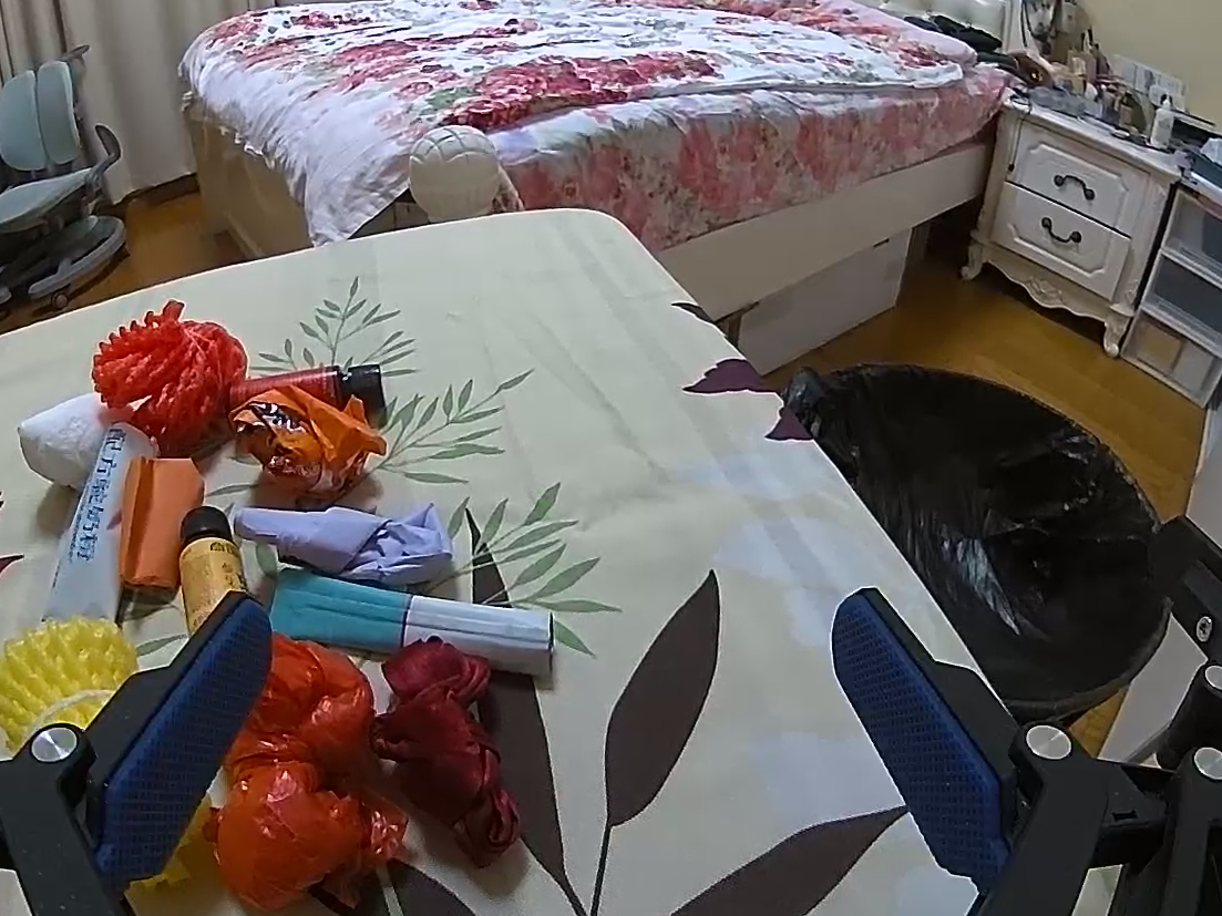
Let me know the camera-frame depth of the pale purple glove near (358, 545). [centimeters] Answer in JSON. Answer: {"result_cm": 21.3}
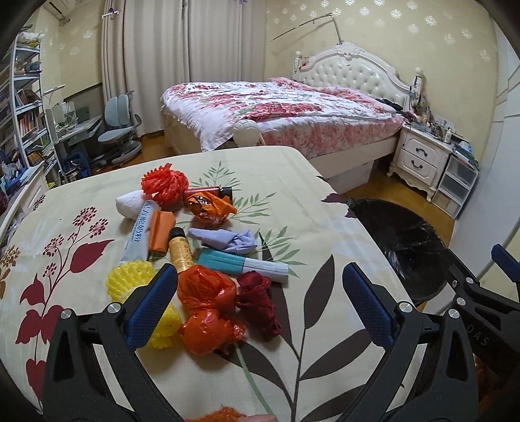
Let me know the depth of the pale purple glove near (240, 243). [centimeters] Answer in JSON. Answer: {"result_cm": 20.7}
